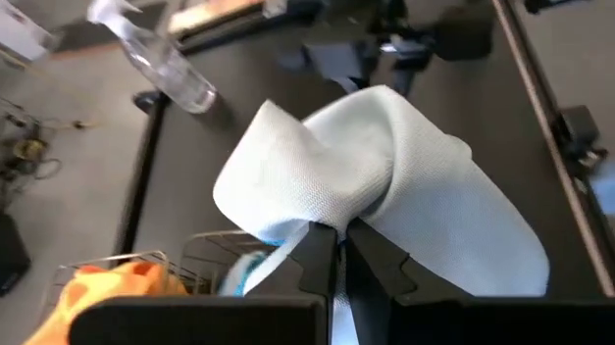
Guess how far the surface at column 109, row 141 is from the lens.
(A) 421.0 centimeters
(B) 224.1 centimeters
B
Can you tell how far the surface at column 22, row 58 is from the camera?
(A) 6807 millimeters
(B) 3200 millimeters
B
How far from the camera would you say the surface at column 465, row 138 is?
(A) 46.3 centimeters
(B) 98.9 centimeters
A
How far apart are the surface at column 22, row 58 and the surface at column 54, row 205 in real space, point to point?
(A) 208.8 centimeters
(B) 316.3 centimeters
A
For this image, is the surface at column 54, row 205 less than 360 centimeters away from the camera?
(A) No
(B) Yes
B
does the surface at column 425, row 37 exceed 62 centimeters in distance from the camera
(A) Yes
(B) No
B
